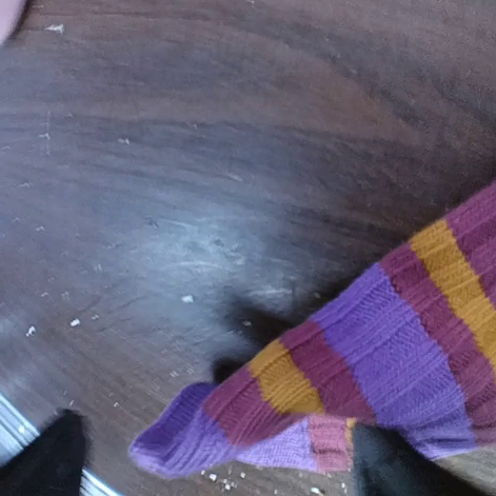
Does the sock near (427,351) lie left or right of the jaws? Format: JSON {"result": "right"}
